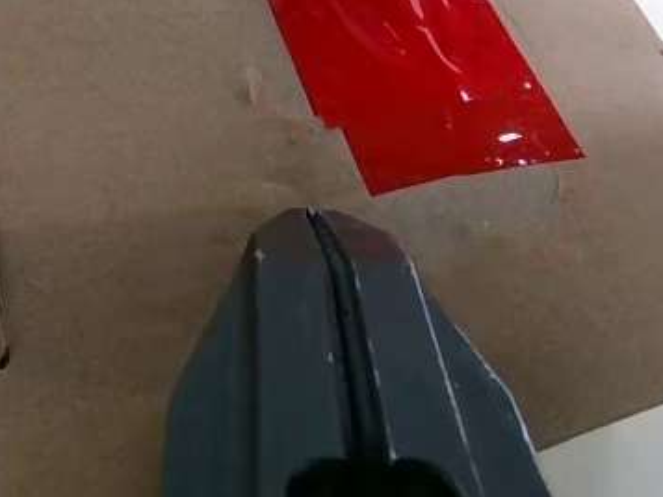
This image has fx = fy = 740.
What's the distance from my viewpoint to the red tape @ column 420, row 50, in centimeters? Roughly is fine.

It's 13 centimeters away.

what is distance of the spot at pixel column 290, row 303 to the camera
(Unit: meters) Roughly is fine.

I'd estimate 0.08 meters.

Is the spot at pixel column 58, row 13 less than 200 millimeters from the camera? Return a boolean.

true

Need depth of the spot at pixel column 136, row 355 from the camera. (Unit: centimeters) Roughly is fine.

Roughly 9 centimeters from the viewpoint.

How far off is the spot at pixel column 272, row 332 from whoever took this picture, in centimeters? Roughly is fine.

The depth is 7 centimeters.

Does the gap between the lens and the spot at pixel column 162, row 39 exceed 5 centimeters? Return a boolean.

true

